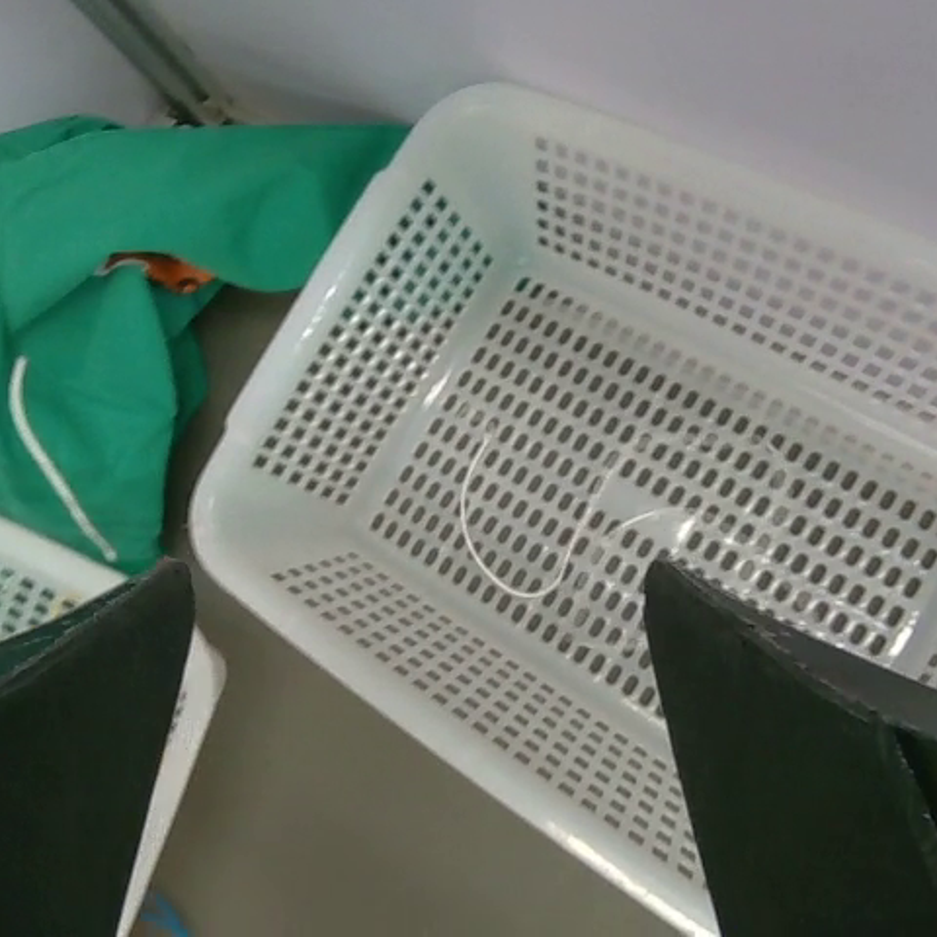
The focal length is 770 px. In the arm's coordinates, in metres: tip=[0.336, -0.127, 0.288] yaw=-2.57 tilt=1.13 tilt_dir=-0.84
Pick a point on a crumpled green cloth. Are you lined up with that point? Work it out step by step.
Crumpled green cloth: at (30, 332)
Spot straight below the gripper: (583, 625)
Gap right in the image ≈ -0.266 m
Gap up in the image ≈ 0.147 m
Image right, in the arm's axes = (cos(yaw), sin(yaw)) = (cos(-2.57), sin(-2.57)) = (-0.841, -0.541)
Image up, in the arm's axes = (-sin(yaw), cos(yaw)) = (0.541, -0.841)
Move = gap right × image right + gap up × image up = -0.266 × (-0.841, -0.541) + 0.147 × (0.541, -0.841) = (0.303, 0.020) m
Target = tip + move = (0.336, -0.127) + (0.303, 0.020) = (0.639, -0.107) m
Length of the move = √(0.303² + 0.020²) = 0.304 m
Lined up (within 0.02 m)? 0.304 ≥ 0.02, so no
